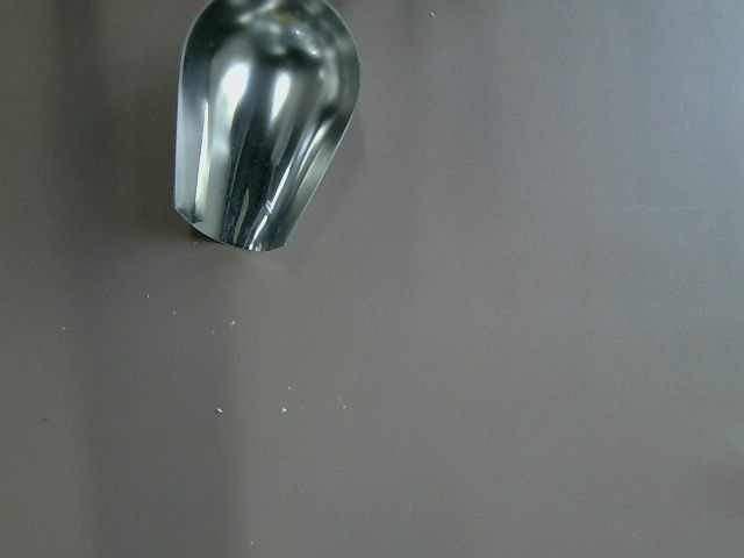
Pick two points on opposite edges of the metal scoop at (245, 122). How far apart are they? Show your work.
True span ≈ 9.2 cm
Opposite edges: (177, 119), (346, 128)
Apparent span = sqrt((346 - 177)^2 + (128 - 119)^2) = 169 px
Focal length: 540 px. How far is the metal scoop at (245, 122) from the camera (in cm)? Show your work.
Depth = focal length * true span / apparent span = 540 * 9.2 / 169 = 29.4 cm
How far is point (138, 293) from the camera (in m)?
0.330
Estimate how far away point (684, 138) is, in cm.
34.6
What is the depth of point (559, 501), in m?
0.353
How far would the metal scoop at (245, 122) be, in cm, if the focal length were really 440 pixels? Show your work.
Depth = focal length * true span / apparent span = 440 * 9.2 / 169 = 24.0 cm
